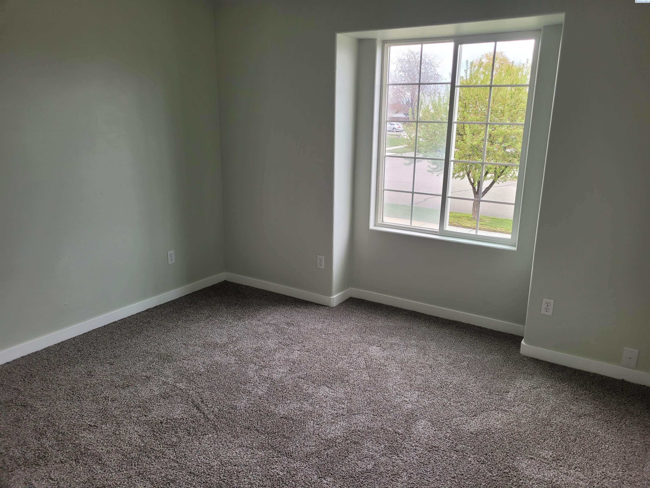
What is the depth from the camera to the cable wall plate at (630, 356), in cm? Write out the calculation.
Edge pixels: (631, 348), (627, 367)
Actual size across the view: about 12.4 cm
Apparent size = sqrt((631 - 627)^2 + (367 - 348)^2) = 19 px
Focal length: about 490 px
Depth = focal length * actual size / apparent size = 490 * 12.4 / 19 = 319.8 cm
